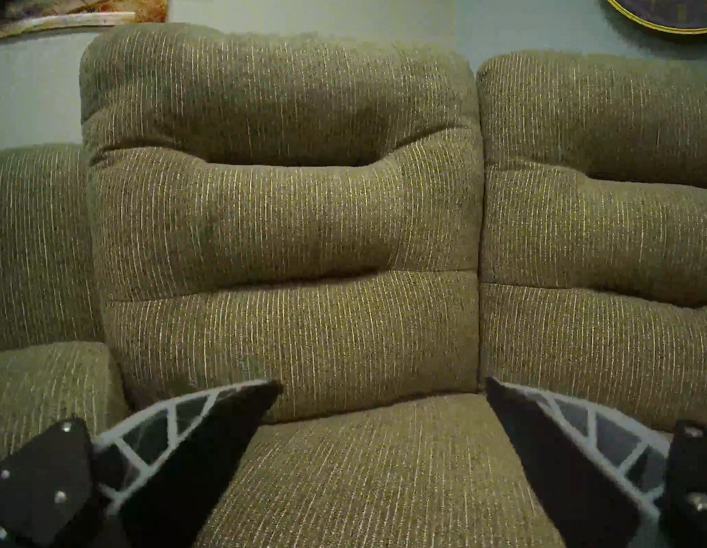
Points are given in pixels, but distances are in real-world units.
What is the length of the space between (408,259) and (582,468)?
483mm

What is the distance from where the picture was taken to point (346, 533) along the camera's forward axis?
0.913 feet

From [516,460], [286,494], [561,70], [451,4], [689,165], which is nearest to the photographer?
[286,494]

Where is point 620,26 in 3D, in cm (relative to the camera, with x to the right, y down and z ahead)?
(81.8, -79.3, 81.5)

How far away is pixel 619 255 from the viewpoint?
0.468m

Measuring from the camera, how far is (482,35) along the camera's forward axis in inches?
47.79

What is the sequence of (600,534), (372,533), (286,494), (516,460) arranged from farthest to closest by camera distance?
(516,460) → (286,494) → (372,533) → (600,534)

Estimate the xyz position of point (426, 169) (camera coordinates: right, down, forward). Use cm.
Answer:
(11.8, -17.6, 54.9)

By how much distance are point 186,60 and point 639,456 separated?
2.091 ft

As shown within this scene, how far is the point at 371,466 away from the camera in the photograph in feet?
1.198

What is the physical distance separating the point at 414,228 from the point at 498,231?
0.512 feet

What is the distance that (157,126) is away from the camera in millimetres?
478

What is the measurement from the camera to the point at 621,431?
2.50 inches

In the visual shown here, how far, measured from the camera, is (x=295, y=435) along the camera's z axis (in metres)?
0.441

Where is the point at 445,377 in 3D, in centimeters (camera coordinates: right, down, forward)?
(15.6, 17.6, 55.0)

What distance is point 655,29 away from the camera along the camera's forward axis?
685mm

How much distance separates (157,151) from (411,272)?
1.392 ft

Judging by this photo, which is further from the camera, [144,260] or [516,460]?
[144,260]

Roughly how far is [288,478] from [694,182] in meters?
0.768

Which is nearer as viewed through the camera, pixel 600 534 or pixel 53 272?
pixel 600 534

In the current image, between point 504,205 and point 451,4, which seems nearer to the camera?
point 504,205

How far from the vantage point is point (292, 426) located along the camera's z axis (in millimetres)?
470

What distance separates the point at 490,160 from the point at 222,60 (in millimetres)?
480
